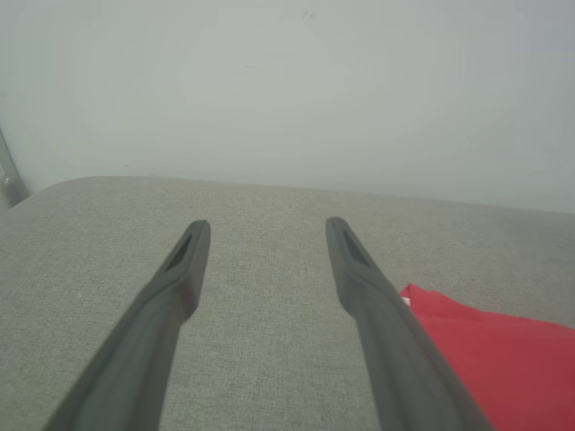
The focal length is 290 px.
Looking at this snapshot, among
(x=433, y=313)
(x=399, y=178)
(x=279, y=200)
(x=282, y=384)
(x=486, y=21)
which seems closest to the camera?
(x=282, y=384)

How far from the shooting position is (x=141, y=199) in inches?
16.04

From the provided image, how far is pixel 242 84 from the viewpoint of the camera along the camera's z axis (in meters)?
0.561

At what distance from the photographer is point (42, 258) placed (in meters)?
0.294

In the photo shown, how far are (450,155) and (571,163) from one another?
0.280 meters

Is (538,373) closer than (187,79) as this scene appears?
Yes

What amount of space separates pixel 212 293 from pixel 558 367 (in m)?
0.291

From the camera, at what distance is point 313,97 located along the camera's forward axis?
570 mm

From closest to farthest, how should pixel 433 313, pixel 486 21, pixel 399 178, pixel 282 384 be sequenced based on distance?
pixel 282 384, pixel 433 313, pixel 486 21, pixel 399 178

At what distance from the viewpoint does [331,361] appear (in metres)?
0.228

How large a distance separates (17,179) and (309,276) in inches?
31.09

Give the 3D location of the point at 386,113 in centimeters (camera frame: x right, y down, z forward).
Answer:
(19.8, -20.5, 58.4)

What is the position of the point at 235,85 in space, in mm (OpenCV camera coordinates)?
(-102, -253, 562)

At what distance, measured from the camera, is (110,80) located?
0.561 m

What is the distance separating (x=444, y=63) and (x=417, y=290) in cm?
46.5

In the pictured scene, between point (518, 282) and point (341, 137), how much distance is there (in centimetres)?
40.2

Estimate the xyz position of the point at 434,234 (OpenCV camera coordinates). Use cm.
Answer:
(19.0, 2.4, 38.2)

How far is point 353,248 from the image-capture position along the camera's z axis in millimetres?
90

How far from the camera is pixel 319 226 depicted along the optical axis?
37.8 cm

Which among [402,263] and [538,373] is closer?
[538,373]

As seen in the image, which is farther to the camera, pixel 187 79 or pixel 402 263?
pixel 187 79

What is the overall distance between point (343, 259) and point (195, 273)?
4.3cm

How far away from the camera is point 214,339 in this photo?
233mm
